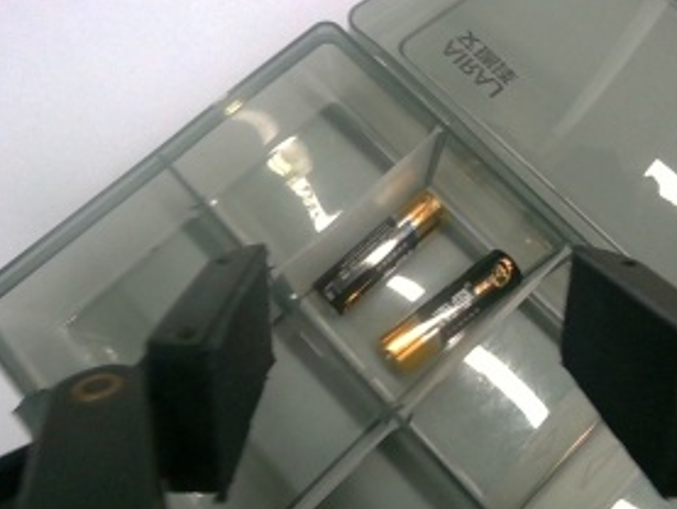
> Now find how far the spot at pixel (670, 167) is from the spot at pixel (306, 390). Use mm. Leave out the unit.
149
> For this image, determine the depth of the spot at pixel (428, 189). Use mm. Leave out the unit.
183
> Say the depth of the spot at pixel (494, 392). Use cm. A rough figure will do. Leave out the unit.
17
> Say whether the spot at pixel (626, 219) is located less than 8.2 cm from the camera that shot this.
No
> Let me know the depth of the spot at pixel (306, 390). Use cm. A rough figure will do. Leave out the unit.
17
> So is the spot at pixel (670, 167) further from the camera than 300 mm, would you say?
No
